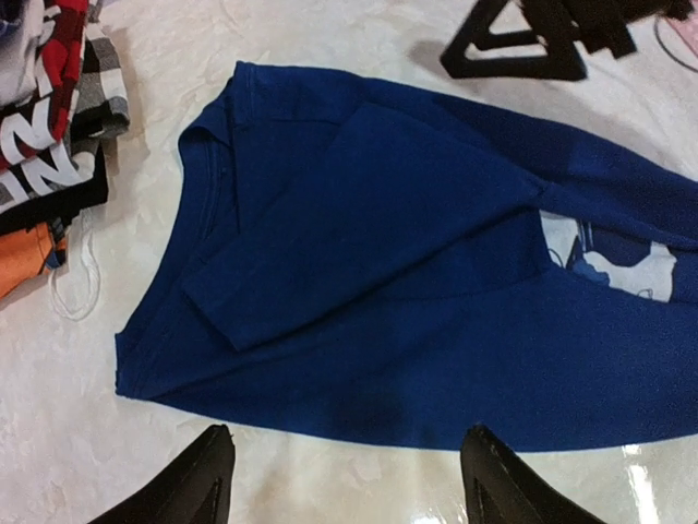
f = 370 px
I need the navy cloth at 357,286 at the fabric at 33,126. Do I move it left or right in the picture?
A: right B: left
=> B
Would 0.1m of travel straight ahead put the fingertips further forward than the fabric at 33,126?
A: No B: Yes
=> B
relative to the fabric at 33,126, is the navy cloth at 357,286 down or up in the photo
A: down B: up
=> A
